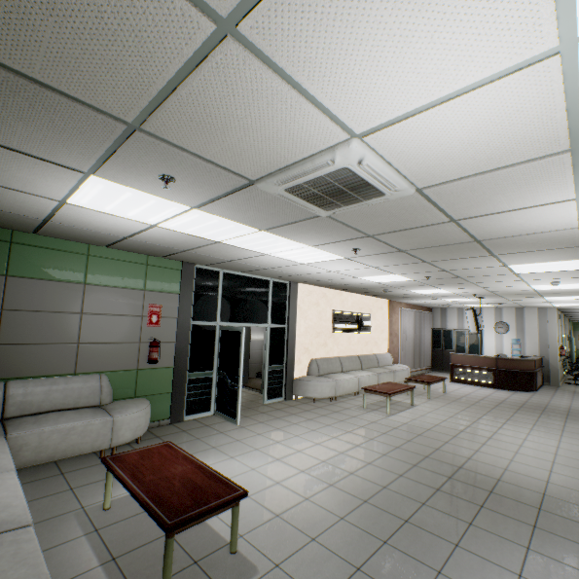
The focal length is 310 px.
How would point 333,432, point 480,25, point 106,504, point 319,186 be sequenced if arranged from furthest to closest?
1. point 333,432
2. point 106,504
3. point 319,186
4. point 480,25

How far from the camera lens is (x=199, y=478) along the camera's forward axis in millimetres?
3056

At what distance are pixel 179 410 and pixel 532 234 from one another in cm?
652

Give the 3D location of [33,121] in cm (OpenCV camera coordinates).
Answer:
(-162, -106, 193)

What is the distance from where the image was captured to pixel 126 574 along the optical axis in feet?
8.17

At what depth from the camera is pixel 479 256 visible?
5057mm

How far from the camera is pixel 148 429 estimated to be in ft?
18.9

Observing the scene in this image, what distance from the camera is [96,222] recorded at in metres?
3.99

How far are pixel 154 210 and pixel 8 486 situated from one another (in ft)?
9.35

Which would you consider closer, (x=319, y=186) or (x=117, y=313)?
(x=319, y=186)

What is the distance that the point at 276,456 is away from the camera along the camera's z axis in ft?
16.0

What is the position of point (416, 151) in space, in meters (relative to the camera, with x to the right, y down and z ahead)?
(0.85, -0.93, 2.13)

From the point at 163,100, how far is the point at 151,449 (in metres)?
3.67

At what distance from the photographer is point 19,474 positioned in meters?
3.92

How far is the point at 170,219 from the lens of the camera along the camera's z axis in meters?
3.80

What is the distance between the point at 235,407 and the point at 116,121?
5675mm

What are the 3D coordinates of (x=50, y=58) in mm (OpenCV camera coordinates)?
(-1136, -1093, 1458)

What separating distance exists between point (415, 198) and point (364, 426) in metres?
5.30

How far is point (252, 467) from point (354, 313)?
293 inches

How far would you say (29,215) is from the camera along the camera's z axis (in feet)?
12.5

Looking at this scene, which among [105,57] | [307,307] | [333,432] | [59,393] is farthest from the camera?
[307,307]

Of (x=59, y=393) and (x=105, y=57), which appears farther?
(x=59, y=393)
